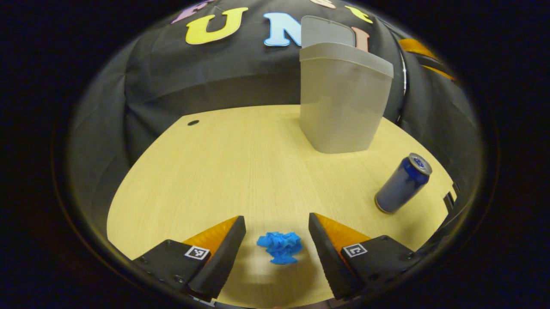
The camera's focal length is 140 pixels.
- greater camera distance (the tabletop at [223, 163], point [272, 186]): The tabletop at [223, 163].
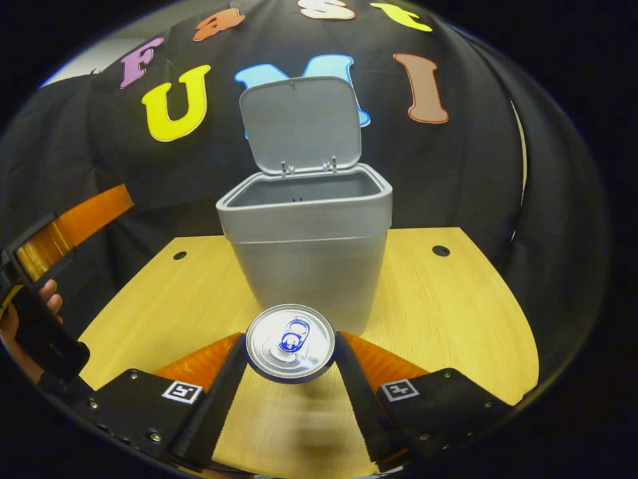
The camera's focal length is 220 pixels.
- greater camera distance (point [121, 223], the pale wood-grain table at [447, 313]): Point [121, 223].
